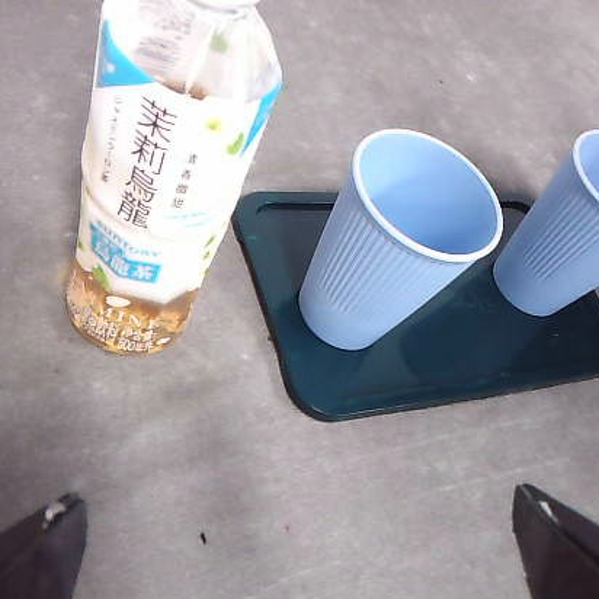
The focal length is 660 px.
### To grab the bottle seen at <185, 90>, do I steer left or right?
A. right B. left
B

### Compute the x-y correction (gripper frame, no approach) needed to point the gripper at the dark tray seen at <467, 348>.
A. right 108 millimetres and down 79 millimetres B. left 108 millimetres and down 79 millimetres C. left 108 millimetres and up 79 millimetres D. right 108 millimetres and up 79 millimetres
A

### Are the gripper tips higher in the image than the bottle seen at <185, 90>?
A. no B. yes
A

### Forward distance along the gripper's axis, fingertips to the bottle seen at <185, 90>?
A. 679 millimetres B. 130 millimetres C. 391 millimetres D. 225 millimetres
B

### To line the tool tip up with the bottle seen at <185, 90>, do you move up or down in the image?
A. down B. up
B

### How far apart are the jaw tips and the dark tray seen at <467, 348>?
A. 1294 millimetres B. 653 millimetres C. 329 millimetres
C

